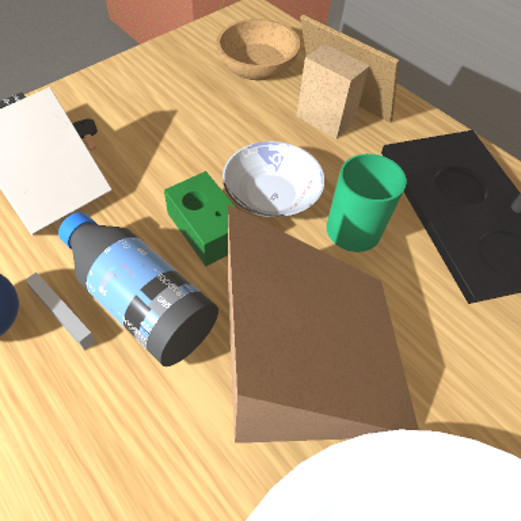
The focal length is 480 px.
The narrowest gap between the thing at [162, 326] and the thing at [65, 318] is 19 mm.
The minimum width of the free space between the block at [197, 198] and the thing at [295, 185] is 5 mm.
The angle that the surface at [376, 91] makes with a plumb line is 22 degrees.
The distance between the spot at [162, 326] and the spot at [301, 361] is 96 mm.
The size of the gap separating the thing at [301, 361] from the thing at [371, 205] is 30 mm.
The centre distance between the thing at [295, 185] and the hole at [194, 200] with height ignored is 78 mm.
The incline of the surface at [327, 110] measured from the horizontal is 90 degrees.
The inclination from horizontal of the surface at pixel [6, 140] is 40 degrees.
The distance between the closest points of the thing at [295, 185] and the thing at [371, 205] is 12 mm.
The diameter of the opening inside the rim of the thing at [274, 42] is 88 mm.
